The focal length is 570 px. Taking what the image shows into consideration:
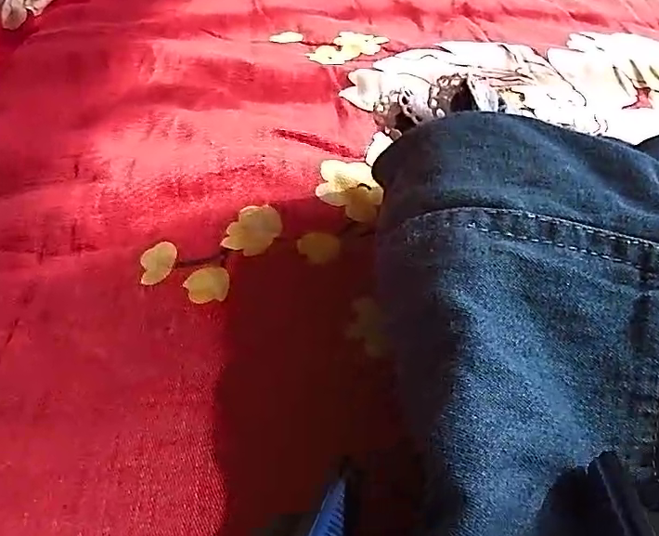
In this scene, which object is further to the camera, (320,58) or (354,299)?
(320,58)

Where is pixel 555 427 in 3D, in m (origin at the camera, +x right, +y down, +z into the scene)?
(0.042, 0.030, 0.099)

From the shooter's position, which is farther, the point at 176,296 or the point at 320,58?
the point at 320,58

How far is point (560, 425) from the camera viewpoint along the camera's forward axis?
9.9 cm

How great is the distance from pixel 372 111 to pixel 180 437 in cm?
15.3

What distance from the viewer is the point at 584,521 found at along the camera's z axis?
0.09 m

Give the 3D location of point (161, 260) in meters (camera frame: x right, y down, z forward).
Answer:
(-0.055, -0.003, 0.182)

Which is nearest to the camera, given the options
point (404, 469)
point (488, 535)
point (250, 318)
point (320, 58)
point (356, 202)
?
point (488, 535)

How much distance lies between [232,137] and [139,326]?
8.6 cm

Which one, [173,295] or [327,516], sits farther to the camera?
[173,295]

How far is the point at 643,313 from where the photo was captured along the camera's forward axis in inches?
4.32

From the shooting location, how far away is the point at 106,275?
181 millimetres

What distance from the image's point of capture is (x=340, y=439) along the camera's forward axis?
0.14 m

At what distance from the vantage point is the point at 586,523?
0.283 feet

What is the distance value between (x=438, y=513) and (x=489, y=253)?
0.184ft

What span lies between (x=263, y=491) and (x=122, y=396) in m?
0.05

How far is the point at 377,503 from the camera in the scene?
0.416 ft

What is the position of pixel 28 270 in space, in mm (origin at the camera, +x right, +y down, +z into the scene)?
(-109, -2, 185)

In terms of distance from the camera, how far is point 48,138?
0.735ft

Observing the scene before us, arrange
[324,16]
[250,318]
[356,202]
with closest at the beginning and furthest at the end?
[250,318] < [356,202] < [324,16]

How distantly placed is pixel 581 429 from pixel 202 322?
0.360 ft

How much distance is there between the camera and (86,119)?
235mm
